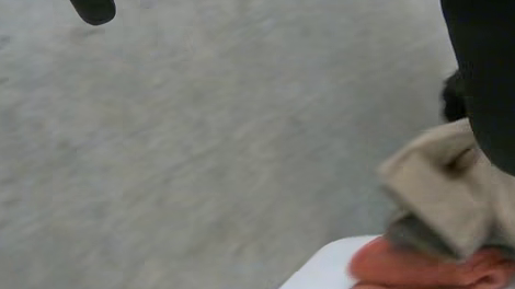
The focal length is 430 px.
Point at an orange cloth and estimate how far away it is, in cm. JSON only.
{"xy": [428, 273], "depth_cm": 54.5}
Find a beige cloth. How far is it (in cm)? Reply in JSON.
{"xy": [459, 192], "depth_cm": 53.0}
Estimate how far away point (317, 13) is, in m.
1.175
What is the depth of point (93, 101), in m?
0.684
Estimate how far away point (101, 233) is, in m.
0.636
